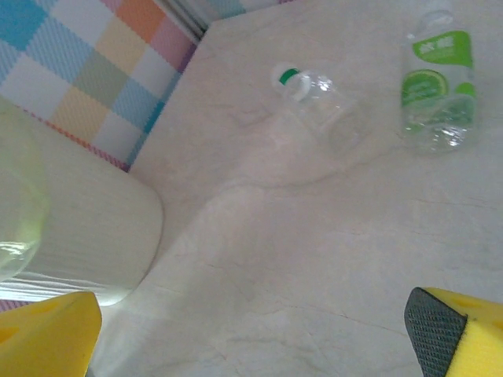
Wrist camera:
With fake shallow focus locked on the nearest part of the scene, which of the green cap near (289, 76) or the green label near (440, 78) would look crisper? the green label
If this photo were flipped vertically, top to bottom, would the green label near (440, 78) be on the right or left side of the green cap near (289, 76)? right
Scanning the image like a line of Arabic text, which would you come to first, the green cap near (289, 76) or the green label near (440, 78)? the green label
